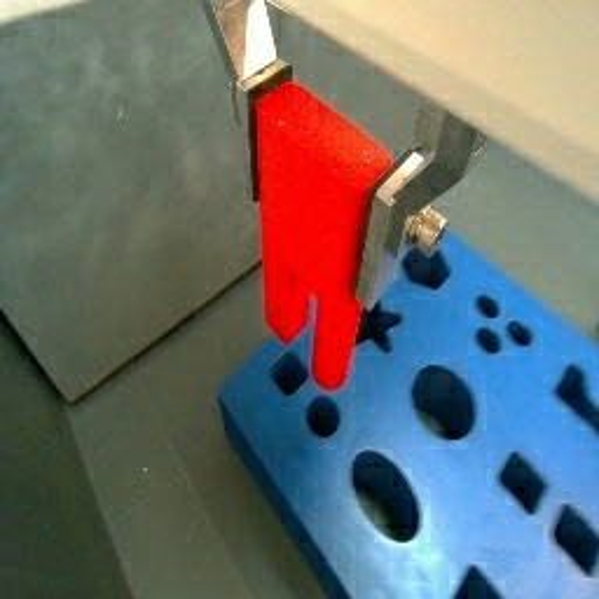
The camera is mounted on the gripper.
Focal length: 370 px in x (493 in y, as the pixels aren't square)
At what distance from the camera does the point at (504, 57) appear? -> Estimated at 62 millimeters.
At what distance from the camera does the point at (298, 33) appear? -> Estimated at 382 millimeters.
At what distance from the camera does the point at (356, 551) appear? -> Estimated at 202 millimeters.
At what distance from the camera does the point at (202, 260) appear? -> Estimated at 340 millimeters.
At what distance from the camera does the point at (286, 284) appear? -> Estimated at 170 millimeters.
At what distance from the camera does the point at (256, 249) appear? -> Estimated at 369 millimeters.
